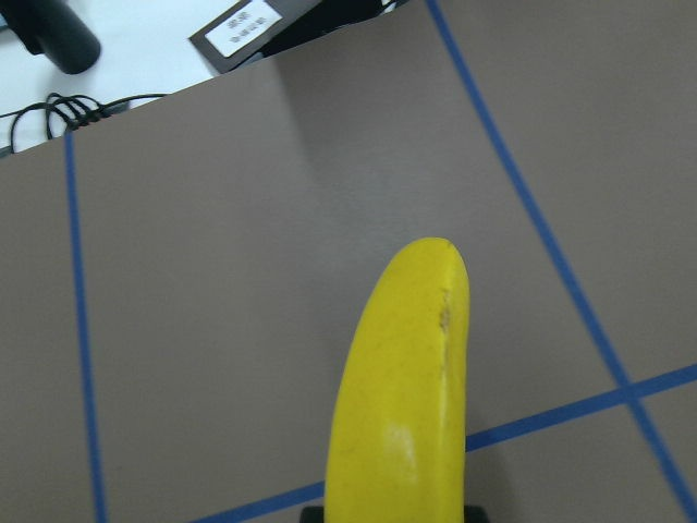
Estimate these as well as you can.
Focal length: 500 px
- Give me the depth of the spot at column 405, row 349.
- approximately 5 inches
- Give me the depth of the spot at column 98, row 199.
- approximately 21 inches
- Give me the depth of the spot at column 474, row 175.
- approximately 16 inches
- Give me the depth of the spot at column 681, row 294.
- approximately 13 inches
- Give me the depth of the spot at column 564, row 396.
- approximately 13 inches
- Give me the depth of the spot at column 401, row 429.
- approximately 5 inches
